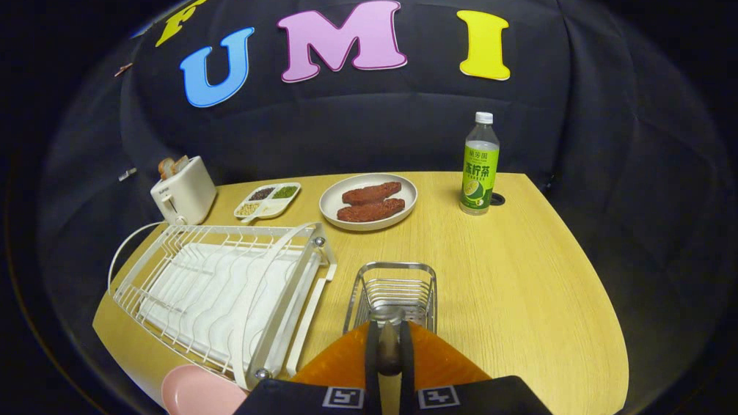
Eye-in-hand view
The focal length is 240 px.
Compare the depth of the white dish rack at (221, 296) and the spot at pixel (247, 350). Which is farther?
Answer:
Of the pair the white dish rack at (221, 296) and the spot at pixel (247, 350), the one farther out is the white dish rack at (221, 296).
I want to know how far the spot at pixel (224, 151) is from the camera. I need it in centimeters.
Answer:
The spot at pixel (224, 151) sits 73.8 cm from the camera.
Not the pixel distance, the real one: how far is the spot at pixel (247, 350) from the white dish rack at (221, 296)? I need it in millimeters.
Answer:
The distance of the spot at pixel (247, 350) from the white dish rack at (221, 296) is about 126 mm.
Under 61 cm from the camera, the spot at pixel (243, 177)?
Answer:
Nope.
